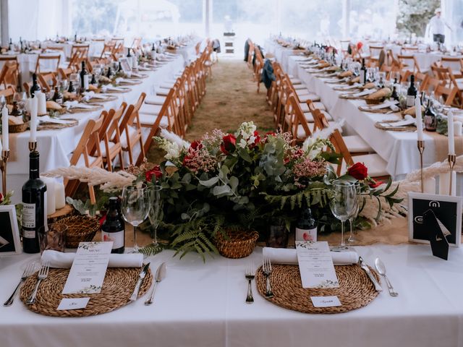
Lengthwise, the woven rattan placemat seen at [98, 301] comes in at around 0.35 m.
Tip to tip, the folded white napkin seen at [69, 258] measures about 0.29 m.
The physical width of the wine glass seen at [343, 205] comes out to 0.07 m.
The span of the wine glass seen at [343, 205] along its longest direction is 0.20 m.
The picture puts the wine glass seen at [343, 205] at a depth of 2.48 m.
